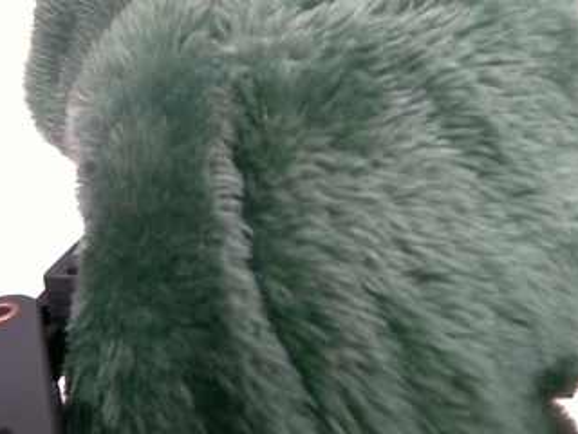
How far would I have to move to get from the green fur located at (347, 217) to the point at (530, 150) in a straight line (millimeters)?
28 mm
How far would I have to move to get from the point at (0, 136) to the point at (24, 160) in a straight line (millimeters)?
18 mm
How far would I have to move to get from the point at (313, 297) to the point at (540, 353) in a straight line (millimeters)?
33 mm
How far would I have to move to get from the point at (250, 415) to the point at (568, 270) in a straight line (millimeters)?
49 mm
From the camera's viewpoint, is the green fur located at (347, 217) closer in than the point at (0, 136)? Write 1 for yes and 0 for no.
1
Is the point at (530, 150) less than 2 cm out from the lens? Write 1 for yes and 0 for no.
0
